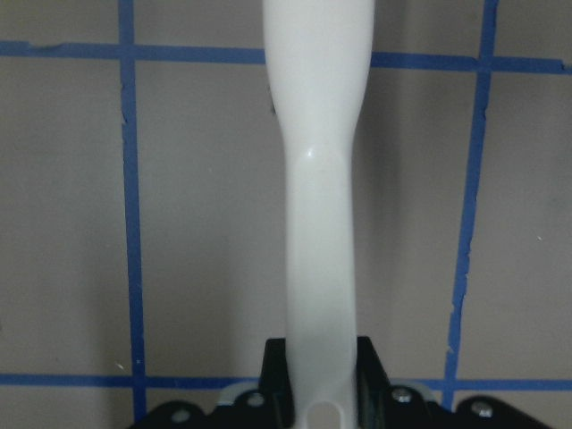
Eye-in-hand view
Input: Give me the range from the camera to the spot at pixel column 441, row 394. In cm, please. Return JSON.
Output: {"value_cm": 32.5}
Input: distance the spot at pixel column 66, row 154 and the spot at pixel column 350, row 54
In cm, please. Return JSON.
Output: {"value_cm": 22.8}
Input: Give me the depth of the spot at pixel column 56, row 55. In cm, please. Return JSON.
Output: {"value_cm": 27.2}
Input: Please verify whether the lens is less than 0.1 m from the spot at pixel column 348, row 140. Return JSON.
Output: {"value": false}
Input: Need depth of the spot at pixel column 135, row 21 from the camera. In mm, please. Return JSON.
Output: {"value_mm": 270}
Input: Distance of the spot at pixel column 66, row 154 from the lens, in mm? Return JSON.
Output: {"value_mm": 284}
